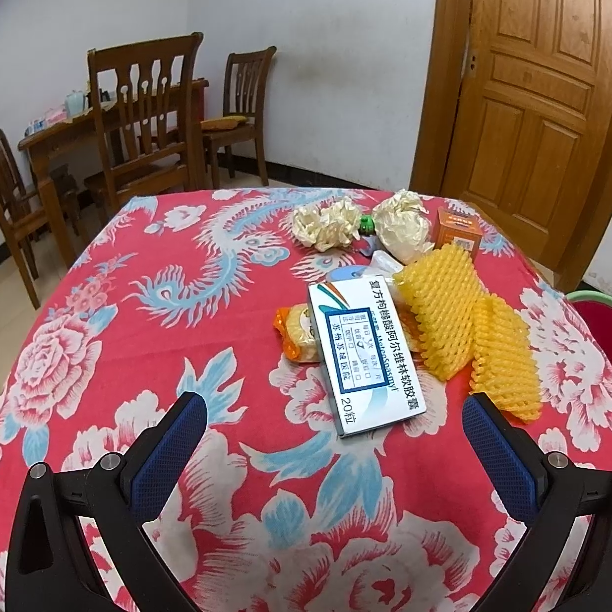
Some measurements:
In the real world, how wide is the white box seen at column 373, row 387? The white box seen at column 373, row 387 is approximately 5.0 cm in width.
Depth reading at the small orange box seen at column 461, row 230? By my estimate, the small orange box seen at column 461, row 230 is 27.5 cm from the camera.
